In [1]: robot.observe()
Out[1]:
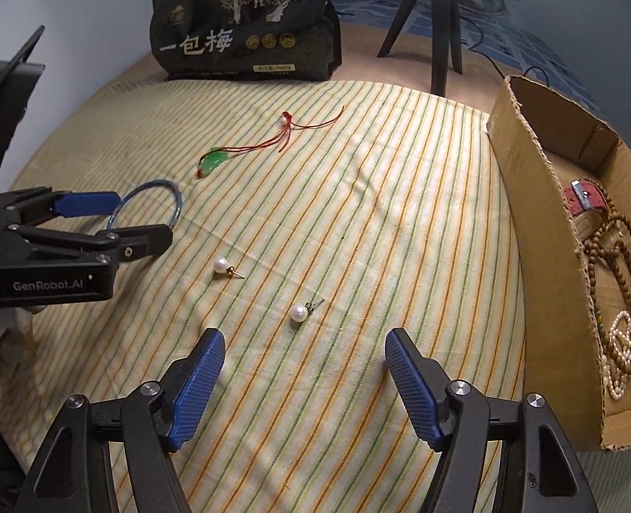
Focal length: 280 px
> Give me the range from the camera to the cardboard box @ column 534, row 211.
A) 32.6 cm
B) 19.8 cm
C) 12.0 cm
C
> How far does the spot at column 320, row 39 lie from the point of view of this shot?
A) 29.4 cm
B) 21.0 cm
B
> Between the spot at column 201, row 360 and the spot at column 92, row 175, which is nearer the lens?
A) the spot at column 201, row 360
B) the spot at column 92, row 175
A
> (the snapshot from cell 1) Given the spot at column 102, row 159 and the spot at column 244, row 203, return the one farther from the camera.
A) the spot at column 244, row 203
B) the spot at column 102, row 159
B
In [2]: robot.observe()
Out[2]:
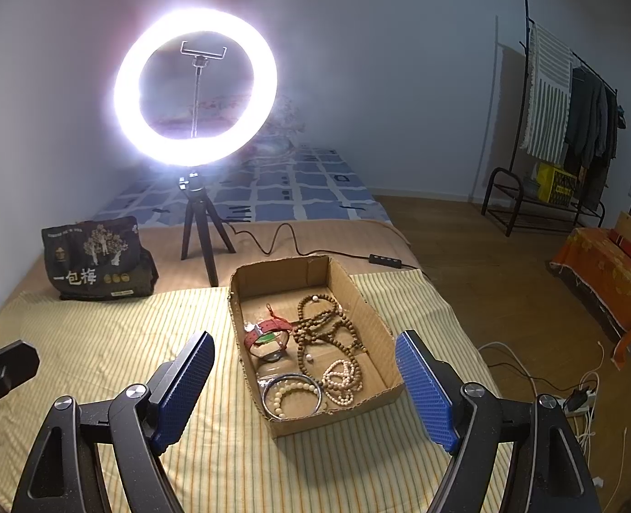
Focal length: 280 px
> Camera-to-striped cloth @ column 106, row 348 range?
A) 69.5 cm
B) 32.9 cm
B
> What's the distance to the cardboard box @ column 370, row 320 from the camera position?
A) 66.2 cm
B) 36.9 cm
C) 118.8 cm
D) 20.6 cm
B
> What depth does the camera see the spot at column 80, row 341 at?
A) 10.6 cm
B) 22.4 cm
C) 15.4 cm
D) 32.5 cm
D
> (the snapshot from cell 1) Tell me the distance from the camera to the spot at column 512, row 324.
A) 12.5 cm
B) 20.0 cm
A
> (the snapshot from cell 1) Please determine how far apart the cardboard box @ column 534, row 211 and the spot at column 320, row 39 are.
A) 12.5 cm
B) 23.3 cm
B
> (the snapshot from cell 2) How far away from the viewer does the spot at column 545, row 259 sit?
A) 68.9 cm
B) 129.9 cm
B
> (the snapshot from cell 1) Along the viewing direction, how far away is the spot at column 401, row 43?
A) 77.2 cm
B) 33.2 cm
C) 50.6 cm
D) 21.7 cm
B
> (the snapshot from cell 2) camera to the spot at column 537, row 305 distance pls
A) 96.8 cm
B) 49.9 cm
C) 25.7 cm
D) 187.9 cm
A
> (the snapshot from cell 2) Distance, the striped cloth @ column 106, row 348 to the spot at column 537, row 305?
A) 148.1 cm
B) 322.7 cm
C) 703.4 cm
A
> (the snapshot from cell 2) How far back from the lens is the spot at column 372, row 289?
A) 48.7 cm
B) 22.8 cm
A
